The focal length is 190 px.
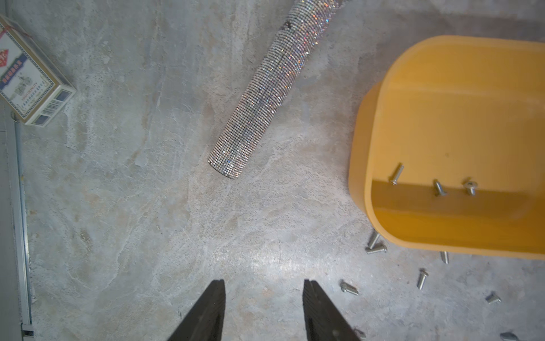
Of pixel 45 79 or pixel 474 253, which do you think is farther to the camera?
pixel 45 79

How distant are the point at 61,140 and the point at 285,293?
322 mm

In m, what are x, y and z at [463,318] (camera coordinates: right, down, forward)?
(0.260, 0.171, 0.249)

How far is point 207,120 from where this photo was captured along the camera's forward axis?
8.64 inches

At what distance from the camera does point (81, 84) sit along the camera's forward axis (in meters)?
0.215

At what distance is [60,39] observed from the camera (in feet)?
0.686

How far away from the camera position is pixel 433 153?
218mm

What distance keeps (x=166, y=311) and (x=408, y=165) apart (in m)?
0.346

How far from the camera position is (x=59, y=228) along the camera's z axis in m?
0.237

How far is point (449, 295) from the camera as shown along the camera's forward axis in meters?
0.245

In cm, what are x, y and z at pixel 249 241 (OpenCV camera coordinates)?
(-2.0, 7.3, 23.8)

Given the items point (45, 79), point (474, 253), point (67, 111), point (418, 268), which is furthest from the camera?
point (418, 268)

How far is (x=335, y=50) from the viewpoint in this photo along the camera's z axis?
209 mm

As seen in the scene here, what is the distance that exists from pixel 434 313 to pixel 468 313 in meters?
0.044

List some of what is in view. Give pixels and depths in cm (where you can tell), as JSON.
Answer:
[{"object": "small card box", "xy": [29, 80]}, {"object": "glittery tube", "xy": [266, 88], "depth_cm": 18.0}]

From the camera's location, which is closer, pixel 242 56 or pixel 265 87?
pixel 265 87

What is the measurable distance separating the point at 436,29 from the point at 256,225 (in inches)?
11.18

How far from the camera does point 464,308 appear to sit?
0.247 m
